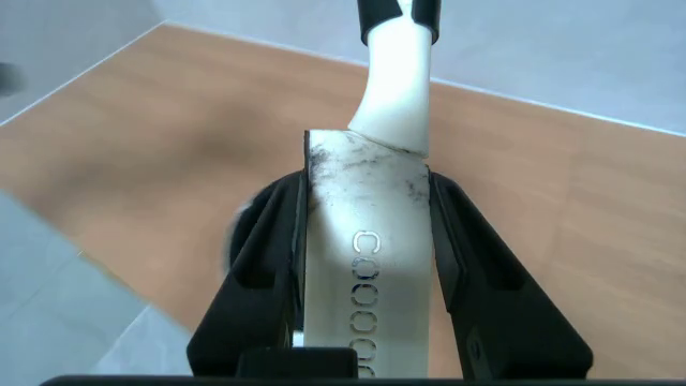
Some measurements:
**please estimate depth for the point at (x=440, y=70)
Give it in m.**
0.684

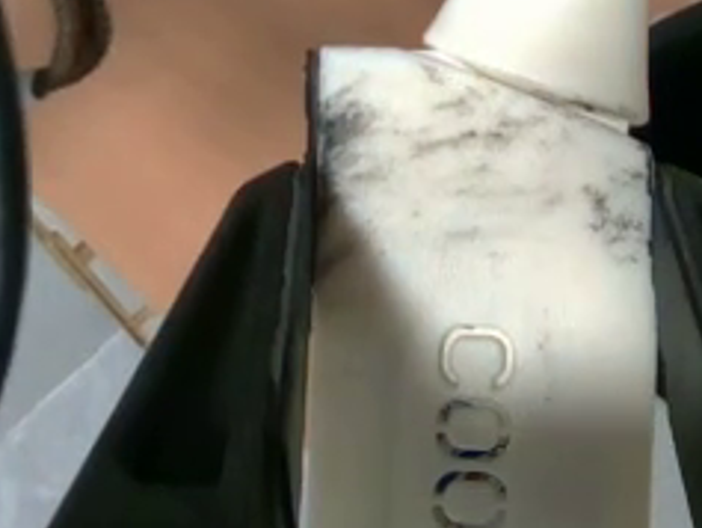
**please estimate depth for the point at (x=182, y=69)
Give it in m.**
0.638

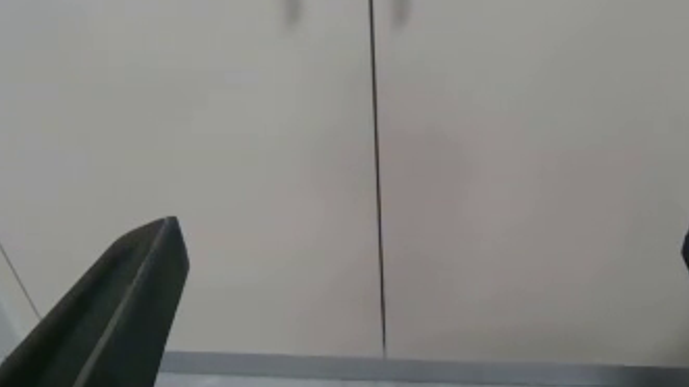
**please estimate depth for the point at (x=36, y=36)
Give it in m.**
0.597

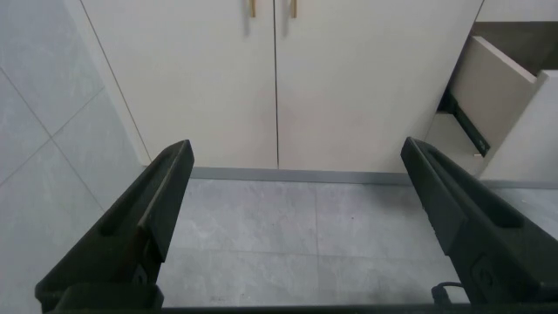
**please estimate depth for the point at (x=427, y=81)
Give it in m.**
0.682

